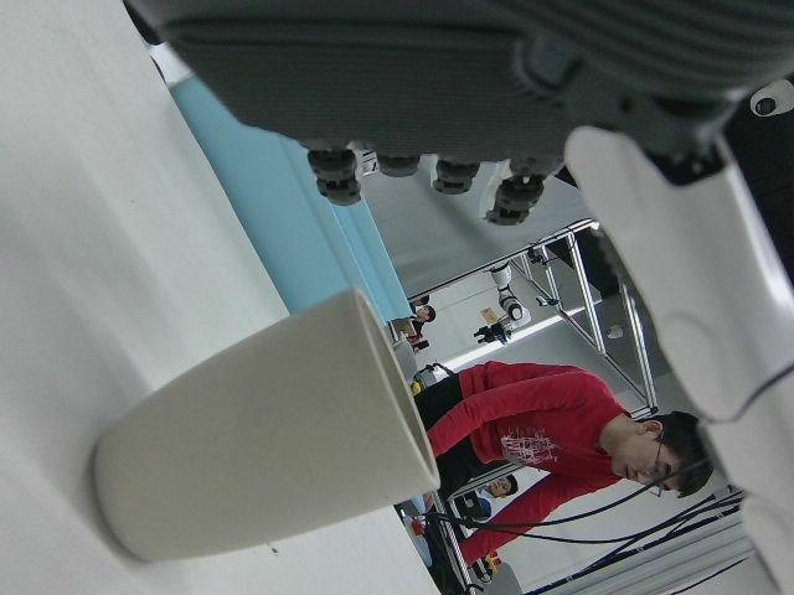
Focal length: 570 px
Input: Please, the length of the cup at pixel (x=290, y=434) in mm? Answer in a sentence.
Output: The span of the cup at pixel (x=290, y=434) along its longest direction is 118 mm.
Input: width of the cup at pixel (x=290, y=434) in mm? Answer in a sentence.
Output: The real width of the cup at pixel (x=290, y=434) is roughly 65 mm.
